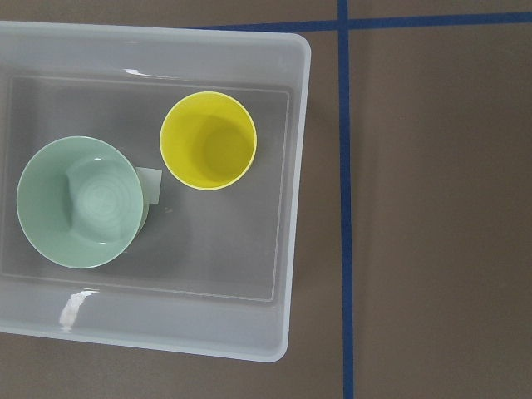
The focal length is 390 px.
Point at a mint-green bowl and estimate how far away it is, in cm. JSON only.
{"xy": [80, 201], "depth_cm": 39.0}
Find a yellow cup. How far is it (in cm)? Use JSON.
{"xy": [208, 130], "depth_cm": 36.9}
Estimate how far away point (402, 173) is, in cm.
37.1
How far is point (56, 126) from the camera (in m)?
0.395
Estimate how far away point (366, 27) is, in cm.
37.1
